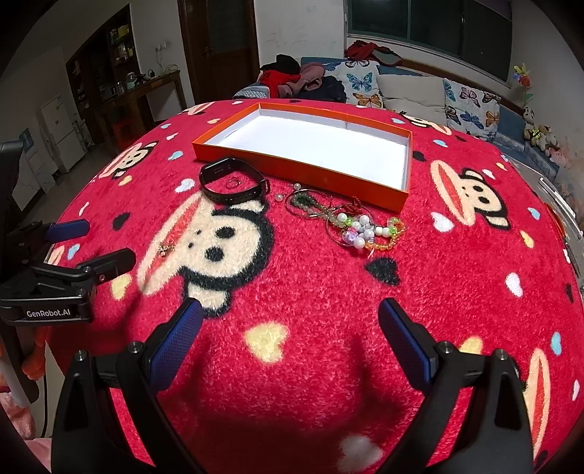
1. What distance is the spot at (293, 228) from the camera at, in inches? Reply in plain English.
In this image, the depth of the spot at (293, 228) is roughly 8.4 in.
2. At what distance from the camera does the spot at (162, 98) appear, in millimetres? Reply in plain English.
In this image, the depth of the spot at (162, 98) is roughly 2075 mm.
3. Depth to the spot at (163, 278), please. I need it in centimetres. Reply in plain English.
The camera sees the spot at (163, 278) at a depth of 18.0 cm.
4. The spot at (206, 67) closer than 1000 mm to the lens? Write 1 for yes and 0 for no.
0
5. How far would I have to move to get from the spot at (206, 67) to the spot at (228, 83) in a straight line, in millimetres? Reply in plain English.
The segment joining the spot at (206, 67) and the spot at (228, 83) has a length of 368 mm.
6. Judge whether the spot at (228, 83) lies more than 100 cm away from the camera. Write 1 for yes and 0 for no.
1
